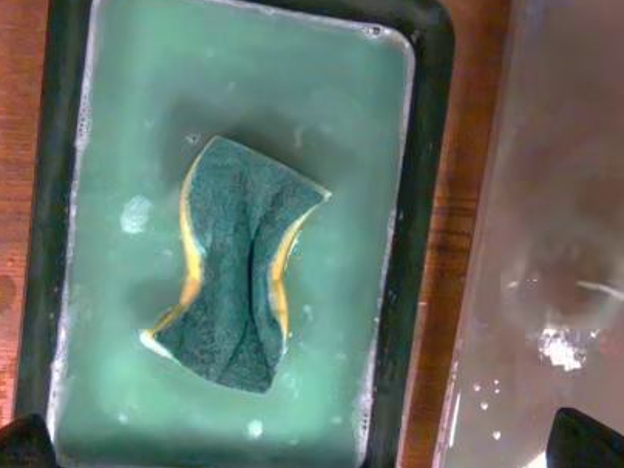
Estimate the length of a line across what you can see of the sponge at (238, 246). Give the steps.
Real size ≈ 11.7 cm
Opposite edges: (199, 376), (266, 156)
Size in the image = √((266 − 199)² + (376 − 156)²) = 230 px
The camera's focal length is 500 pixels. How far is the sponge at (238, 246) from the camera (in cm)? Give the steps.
Distance from the camera = focal length × real size / size in the image = 500 × 11.7 / 230 = 25.4 cm
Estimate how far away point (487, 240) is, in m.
0.302
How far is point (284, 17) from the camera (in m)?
0.269
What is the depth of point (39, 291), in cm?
24.0
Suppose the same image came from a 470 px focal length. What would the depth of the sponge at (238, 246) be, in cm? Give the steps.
Distance from the camera = focal length × real size / size in the image = 470 × 11.7 / 230 = 23.9 cm
